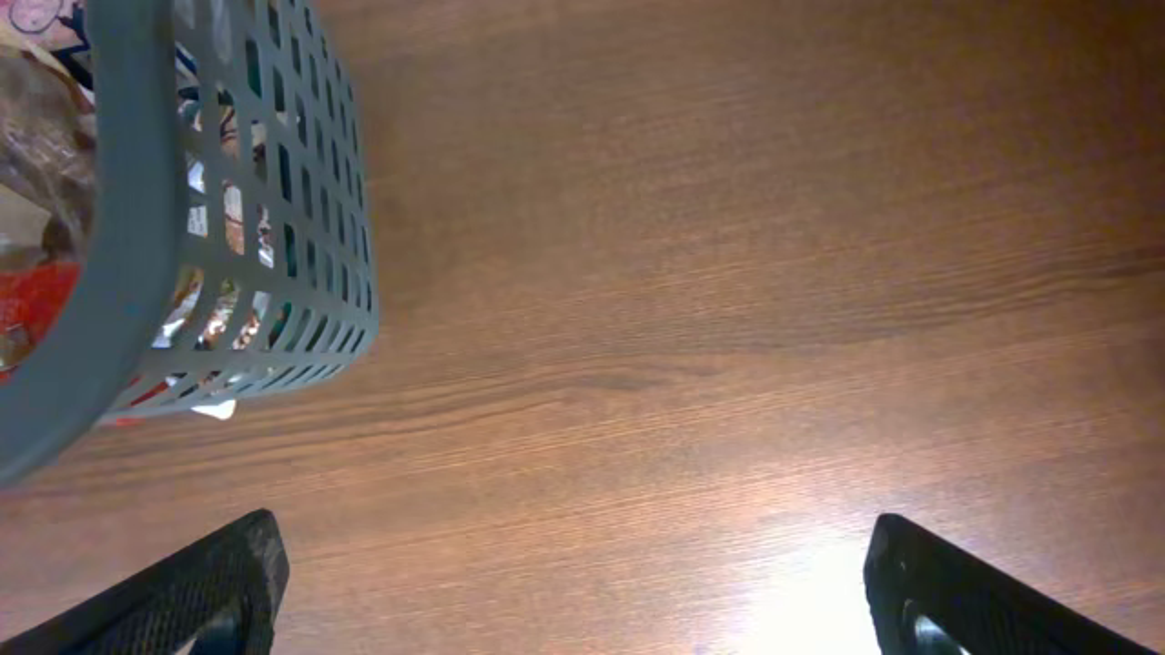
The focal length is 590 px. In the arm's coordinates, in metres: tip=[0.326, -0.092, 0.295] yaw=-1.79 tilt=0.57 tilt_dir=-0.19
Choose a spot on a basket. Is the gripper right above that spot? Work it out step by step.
Basket: at (292, 217)
Going straight down, the gripper lands at: (585, 440)
Error right in the picture ≈ -0.123 m
Error up in the picture ≈ 0.100 m
Picture right, in the arm's axes = (cos(yaw), sin(yaw)) = (cos(-1.79), sin(-1.79)) = (-0.217, -0.976)
Picture up, in the arm's axes = (-sin(yaw), cos(yaw)) = (0.976, -0.217)
Move = error right · picture right + error up · picture up = -0.123 · (-0.217, -0.976) + 0.100 · (0.976, -0.217) = (0.124, 0.098) m
Goal = tip + move = (0.326, -0.092) + (0.124, 0.098) = (0.450, 0.006) m
Distance to move = √(0.124² + 0.098²) = 0.158 m
Lined up (within 0.02 m)? 0.158 ≥ 0.02, so no
